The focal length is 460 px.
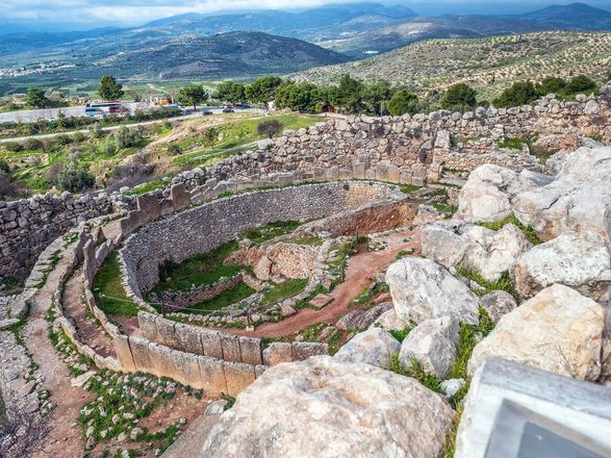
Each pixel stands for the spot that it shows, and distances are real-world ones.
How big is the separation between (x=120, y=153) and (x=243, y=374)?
52193mm

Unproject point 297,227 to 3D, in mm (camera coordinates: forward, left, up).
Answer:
(20701, 373, 71)

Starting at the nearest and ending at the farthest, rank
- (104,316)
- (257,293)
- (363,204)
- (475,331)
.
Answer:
(475,331) < (104,316) < (257,293) < (363,204)

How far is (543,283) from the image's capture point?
6.14 meters

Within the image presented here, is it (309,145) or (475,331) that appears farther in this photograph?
(309,145)

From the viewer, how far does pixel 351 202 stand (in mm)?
22469

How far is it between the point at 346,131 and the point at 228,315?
1453 cm

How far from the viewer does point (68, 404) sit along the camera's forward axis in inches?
425

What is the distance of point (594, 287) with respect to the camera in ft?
19.2

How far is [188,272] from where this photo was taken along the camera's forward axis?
1887cm

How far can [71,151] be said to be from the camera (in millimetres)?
58330

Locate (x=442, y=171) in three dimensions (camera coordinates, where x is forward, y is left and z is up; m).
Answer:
(22.56, -6.66, 2.80)

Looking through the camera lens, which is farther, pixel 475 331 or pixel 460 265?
pixel 460 265

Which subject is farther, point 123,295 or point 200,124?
point 200,124

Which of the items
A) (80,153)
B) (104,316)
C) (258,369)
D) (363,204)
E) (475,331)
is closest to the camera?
(475,331)

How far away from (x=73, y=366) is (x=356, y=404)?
10.1 m

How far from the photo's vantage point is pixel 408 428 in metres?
4.26

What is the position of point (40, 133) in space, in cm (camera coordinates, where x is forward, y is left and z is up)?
(7097, 4074, 1462)

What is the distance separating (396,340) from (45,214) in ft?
61.5

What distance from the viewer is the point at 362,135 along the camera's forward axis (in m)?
24.6

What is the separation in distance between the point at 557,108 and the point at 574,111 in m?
0.76

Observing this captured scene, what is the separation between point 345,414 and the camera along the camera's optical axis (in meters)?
4.28

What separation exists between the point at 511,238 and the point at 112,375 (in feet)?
31.9
